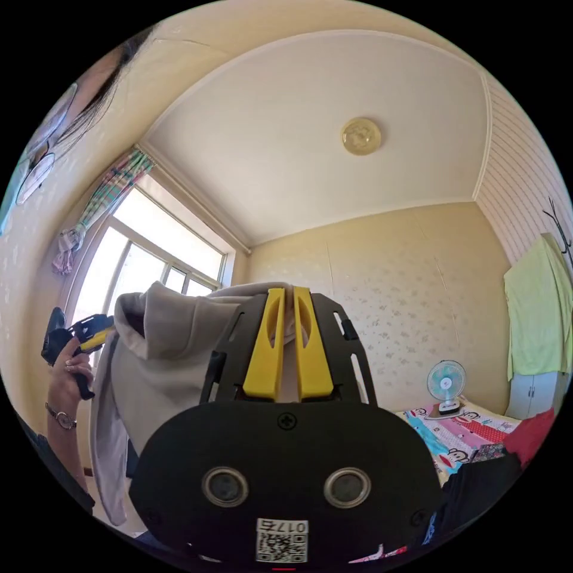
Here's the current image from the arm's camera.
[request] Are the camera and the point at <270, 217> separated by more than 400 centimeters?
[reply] No.
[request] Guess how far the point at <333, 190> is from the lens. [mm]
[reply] 1834 millimeters or so.
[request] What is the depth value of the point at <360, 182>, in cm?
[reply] It's 167.1 centimeters away.
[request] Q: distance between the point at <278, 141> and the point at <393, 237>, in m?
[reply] 1.759 meters or so.
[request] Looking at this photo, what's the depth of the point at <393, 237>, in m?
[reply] Roughly 1.835 meters.
